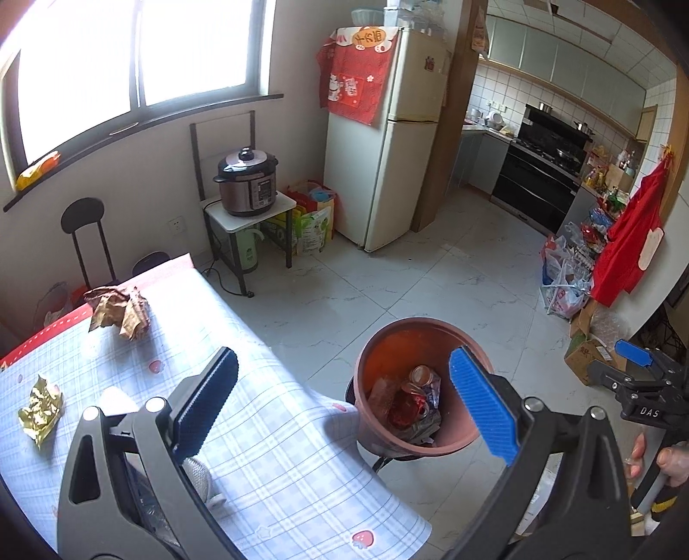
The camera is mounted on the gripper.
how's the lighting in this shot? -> bright, with the window blown out
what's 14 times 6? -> 84
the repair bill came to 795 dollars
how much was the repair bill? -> 795 dollars
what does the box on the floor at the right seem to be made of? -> it looks like it's made of cardboard.
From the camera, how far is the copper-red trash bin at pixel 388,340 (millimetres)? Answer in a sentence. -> I'd say 480 mm.
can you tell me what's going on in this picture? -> a gripper with blue pads is held over a checked tablecloth in a home dining area, with a fridge and a kitchen in the background.
